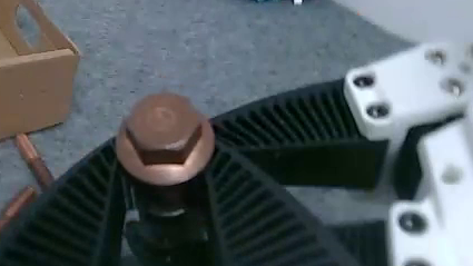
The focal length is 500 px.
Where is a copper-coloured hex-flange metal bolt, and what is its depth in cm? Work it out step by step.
Location: (166, 138)
Edge pixels: (132, 175), (195, 109)
Span in the image = sqrt((195 - 132)^2 + (175 - 109)^2) = 91 px
Real span ≈ 2.1 cm
Depth = focal length * real span / span in the image = 500 * 2.1 / 91 = 11.5 cm
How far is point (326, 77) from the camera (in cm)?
55.7
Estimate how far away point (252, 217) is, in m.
0.10
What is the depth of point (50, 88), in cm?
35.8
